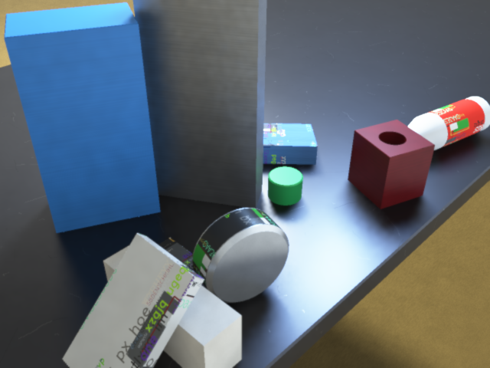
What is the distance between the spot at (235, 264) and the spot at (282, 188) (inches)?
6
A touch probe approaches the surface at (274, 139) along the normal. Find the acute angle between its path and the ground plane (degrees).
76
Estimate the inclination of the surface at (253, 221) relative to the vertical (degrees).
80
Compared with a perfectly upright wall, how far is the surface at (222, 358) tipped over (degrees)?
0
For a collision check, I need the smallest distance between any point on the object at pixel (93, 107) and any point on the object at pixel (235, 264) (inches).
5
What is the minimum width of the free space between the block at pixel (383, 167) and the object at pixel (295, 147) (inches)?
2
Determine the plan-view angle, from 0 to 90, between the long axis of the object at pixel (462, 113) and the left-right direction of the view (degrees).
33
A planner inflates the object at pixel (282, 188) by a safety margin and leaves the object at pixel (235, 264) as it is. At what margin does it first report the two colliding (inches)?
4
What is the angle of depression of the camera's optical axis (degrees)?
35
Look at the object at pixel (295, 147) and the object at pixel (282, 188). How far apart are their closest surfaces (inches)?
2
